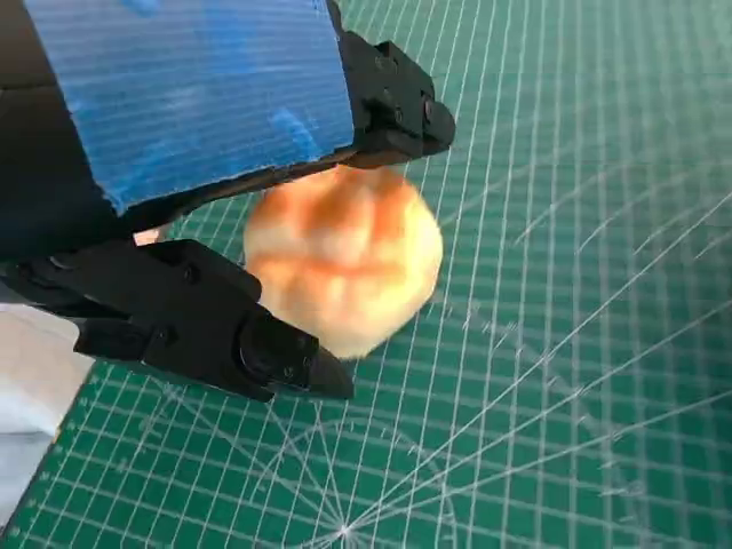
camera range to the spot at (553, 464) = 13.8cm.
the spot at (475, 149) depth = 21.1cm.
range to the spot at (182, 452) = 16.2cm.
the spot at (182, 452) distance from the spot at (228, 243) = 9.3cm.
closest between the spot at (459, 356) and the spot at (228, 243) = The spot at (459, 356).
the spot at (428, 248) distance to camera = 15.3cm.
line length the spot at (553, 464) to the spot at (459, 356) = 4.5cm.
